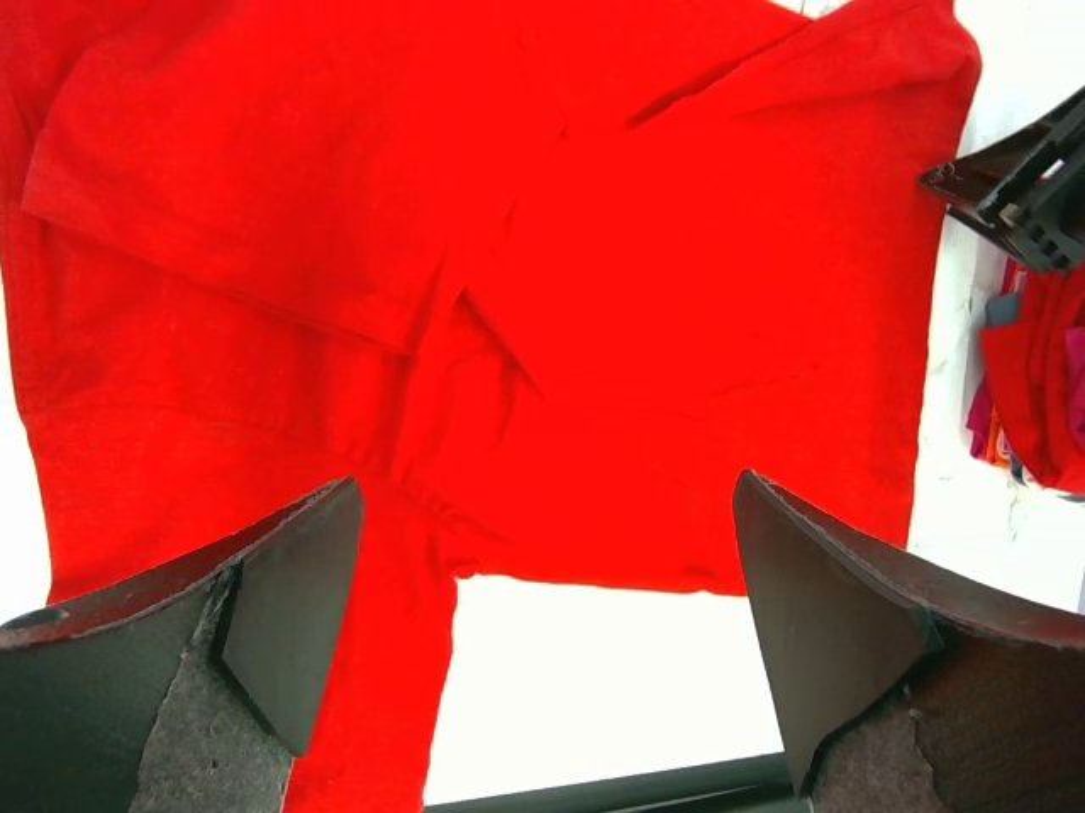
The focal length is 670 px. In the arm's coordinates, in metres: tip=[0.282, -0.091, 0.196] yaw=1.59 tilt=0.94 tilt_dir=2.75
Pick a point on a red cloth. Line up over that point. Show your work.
Red cloth: at (536, 270)
Spot straight below the gripper: (363, 433)
Offset right in the picture: about 0.089 m
Offset up in the picture: about 0.081 m
Picture right, in the arm's axes = (cos(yaw), sin(yaw)) = (cos(1.59), sin(1.59)) = (-0.019, 1.000)
Picture up, in the arm's axes = (-sin(yaw), cos(yaw)) = (-1.000, -0.019)
Move = offset right * picture right + offset up * picture up = 0.089 * (-0.019, 1.000) + 0.081 * (-1.000, -0.019) = (-0.083, 0.087) m
New position = tip + move = (0.282, -0.091) + (-0.083, 0.087) = (0.199, -0.004) m
Distance to move = sqrt((-0.083)^2 + 0.087^2) = 0.120 m
Lined up before moving (within 0.02 m)? 0.120 >= 0.02, so no
